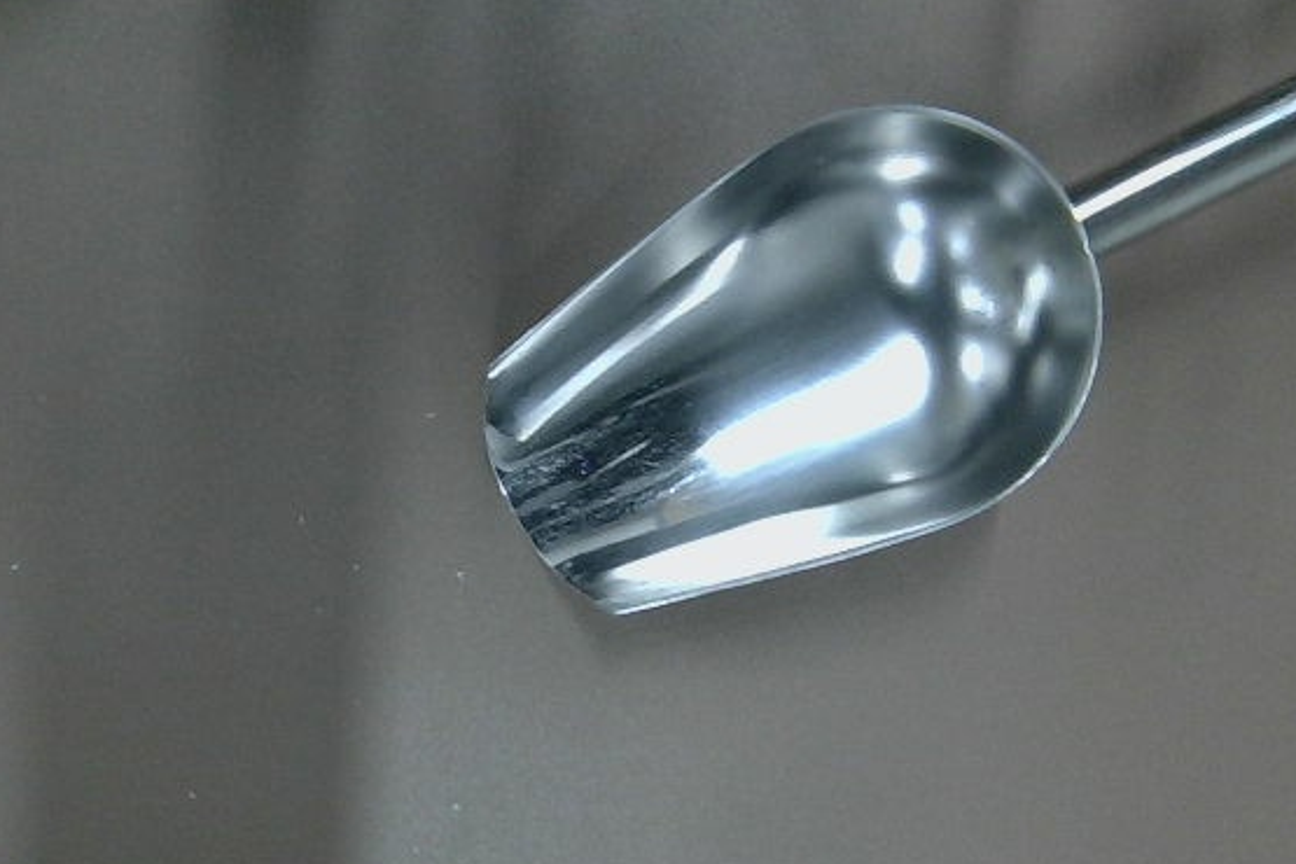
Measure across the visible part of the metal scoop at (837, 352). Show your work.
True span: about 18.7 cm
Edge pixels: (533, 543), (1222, 112)
Apparent span = sqrt((1222 - 533)^2 + (543 - 112)^2) = 813 px
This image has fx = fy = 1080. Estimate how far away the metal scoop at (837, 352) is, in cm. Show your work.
Depth = focal length * true span / apparent span = 1080 * 18.7 / 813 = 24.8 cm
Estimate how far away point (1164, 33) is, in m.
0.279
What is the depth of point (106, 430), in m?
0.276
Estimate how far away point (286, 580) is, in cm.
28.2
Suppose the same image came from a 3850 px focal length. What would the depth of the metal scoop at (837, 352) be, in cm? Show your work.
Depth = focal length * true span / apparent span = 3850 * 18.7 / 813 = 88.6 cm
